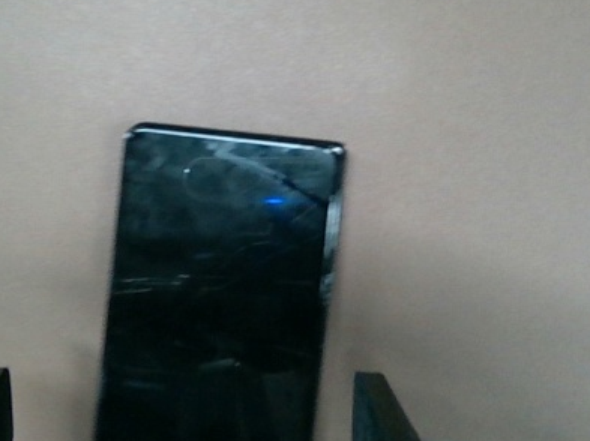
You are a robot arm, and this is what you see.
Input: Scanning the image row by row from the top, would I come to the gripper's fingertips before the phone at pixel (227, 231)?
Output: no
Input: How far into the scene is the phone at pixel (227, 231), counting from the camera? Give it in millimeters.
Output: about 187 millimeters
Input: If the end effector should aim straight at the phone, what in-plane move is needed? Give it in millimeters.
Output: right: 12 millimeters / up: 39 millimeters
